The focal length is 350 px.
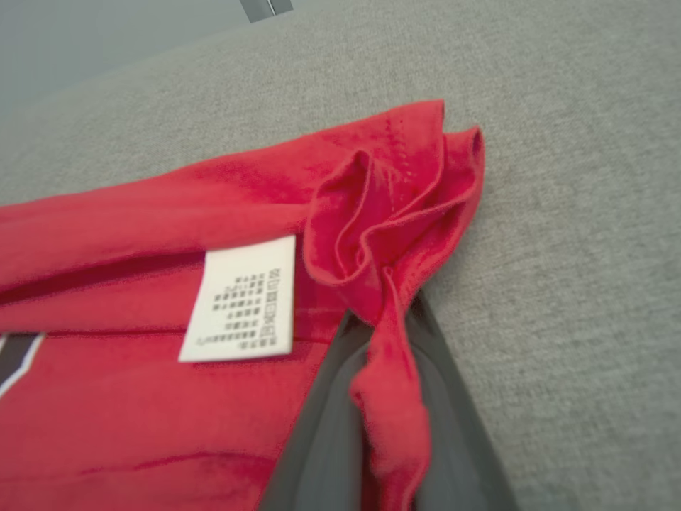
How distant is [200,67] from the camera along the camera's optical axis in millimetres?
224

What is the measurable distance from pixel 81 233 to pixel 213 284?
0.168 ft

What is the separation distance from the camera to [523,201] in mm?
96

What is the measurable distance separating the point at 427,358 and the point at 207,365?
0.182ft

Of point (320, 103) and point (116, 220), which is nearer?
point (116, 220)

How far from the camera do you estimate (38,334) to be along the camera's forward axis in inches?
4.59

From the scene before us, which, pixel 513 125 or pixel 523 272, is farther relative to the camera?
pixel 513 125

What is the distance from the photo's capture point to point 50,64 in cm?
60.9

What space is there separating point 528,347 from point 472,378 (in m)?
0.015

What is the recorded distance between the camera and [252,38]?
0.756 feet

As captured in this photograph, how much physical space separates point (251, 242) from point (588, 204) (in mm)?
94

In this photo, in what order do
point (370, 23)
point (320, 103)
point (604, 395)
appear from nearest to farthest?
point (604, 395)
point (320, 103)
point (370, 23)

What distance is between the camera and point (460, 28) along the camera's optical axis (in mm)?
159

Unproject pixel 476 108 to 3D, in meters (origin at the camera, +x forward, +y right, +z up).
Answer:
(0.123, 0.050, 0.054)

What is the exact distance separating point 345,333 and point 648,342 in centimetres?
6.6

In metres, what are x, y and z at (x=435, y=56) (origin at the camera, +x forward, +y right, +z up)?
(0.150, 0.042, 0.088)

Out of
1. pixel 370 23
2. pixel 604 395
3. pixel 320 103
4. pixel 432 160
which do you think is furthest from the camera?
pixel 370 23

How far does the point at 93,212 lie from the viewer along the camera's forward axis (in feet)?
0.404

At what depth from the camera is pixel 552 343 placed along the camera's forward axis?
0.074 metres

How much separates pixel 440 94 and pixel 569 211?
0.235 feet

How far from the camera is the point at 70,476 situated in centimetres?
8.6

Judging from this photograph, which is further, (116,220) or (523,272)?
(116,220)

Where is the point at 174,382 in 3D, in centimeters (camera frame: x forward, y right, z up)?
(9.1, -4.1, -3.1)
